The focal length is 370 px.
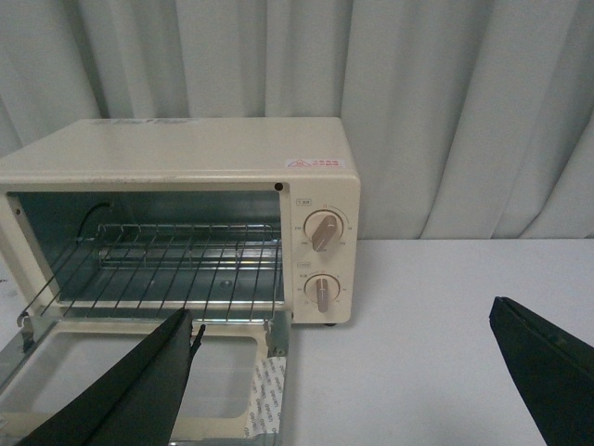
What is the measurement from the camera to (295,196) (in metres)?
0.328

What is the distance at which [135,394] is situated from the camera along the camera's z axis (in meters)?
0.072

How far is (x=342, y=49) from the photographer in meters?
0.452

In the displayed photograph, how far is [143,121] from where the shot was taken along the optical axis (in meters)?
0.479

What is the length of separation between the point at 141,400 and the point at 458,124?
0.506m

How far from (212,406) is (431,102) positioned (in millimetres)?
440

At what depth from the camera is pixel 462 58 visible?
0.454 m

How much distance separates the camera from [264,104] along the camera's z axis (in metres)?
0.490

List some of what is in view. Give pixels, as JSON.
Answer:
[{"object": "oven", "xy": [187, 150]}]

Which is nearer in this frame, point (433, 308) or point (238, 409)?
point (238, 409)

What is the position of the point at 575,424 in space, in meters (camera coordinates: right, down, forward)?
(0.055, 0.039, 0.073)

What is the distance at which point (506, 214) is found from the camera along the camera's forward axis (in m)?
0.575

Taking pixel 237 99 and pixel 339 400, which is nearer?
pixel 339 400

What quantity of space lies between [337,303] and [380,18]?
322 millimetres

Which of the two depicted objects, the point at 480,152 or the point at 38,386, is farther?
the point at 480,152

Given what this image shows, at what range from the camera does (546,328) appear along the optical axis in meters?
0.082

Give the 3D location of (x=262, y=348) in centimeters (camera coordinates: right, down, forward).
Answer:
(-3.6, 12.5, 38.0)

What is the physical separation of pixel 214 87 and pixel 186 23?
77mm
